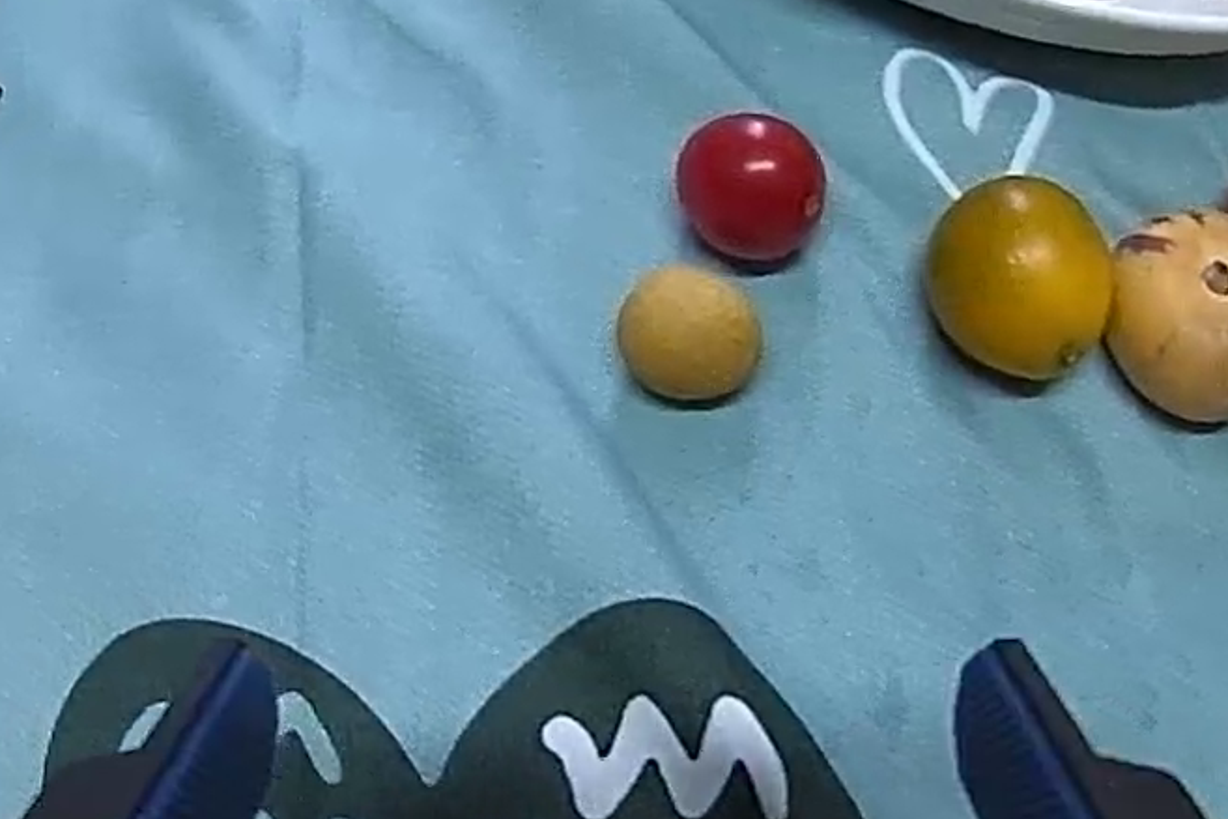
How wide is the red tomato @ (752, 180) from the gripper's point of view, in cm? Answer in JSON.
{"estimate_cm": 3}
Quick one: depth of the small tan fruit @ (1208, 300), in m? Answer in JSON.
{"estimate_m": 0.21}
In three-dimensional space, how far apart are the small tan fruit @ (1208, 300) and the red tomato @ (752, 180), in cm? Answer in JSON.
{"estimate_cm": 10}
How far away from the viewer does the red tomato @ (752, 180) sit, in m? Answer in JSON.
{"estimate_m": 0.23}
